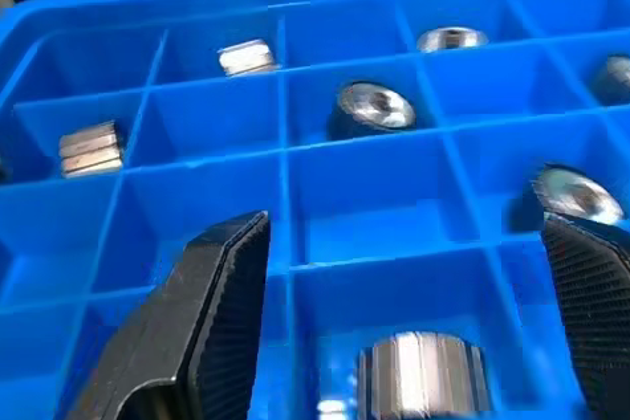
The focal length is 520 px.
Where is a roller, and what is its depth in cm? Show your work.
Position in the image: (423, 378)
Edge pixels: (357, 385), (484, 368)
Span in pixels = sqrt((484 - 357)**2 + (385 - 368)**2) = 128 px
Real span ~ 3.1 cm
Distance = focal length * real span / span in pixels = 520 * 3.1 / 128 = 12.6 cm
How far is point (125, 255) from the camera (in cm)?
16.0
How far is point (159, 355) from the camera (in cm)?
6.2
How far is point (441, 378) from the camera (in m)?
0.12
